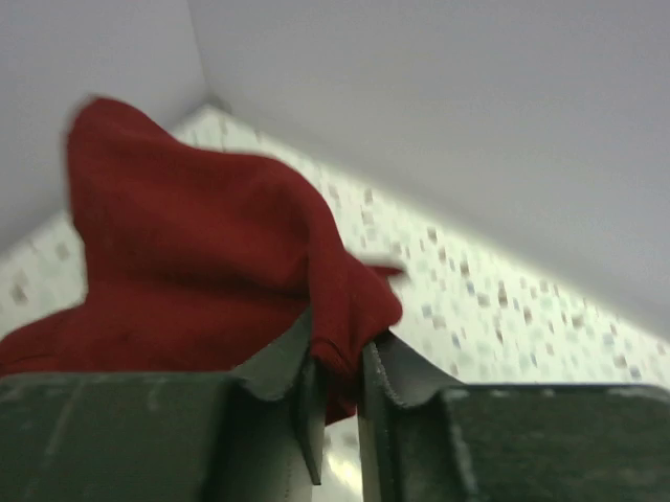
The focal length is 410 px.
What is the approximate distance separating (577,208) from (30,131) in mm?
775

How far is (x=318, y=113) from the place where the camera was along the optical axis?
0.704 metres

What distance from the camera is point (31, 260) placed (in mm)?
604

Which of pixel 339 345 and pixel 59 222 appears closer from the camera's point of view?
pixel 339 345

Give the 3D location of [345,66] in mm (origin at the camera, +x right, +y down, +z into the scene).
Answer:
(4, -282, 605)

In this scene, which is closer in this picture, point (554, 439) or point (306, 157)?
point (554, 439)

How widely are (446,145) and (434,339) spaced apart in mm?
281

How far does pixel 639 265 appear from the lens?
56.5 cm

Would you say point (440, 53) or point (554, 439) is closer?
point (554, 439)

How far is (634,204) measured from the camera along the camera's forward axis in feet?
1.668

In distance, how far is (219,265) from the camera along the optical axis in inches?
6.55

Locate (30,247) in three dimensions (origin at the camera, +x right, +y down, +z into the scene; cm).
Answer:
(-47.4, -1.5, 61.7)

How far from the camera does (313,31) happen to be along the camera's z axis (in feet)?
1.949

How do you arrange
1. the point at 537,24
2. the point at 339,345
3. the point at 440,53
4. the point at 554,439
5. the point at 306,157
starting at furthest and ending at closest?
the point at 306,157, the point at 440,53, the point at 537,24, the point at 339,345, the point at 554,439

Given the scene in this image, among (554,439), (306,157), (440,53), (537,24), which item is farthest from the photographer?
(306,157)

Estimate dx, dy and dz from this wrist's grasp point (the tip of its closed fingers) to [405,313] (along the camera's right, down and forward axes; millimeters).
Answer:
(91, 63, 445)

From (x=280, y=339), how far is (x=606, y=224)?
0.583 m

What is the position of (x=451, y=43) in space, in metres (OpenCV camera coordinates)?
(0.131, -0.259, 0.493)

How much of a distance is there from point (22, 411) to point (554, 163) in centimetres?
59.5

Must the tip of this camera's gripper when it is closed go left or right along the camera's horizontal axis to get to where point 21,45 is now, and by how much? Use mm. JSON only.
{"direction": "left", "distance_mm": 413}

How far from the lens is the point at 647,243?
1.756 ft

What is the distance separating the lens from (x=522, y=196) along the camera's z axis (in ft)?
1.942

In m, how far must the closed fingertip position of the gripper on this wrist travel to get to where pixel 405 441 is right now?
0.098

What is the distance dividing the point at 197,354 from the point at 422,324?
46.3cm

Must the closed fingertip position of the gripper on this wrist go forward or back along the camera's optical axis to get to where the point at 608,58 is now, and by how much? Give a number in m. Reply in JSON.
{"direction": "forward", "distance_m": 0.266}

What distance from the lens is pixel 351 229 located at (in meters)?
0.671

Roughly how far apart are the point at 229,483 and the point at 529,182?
609mm
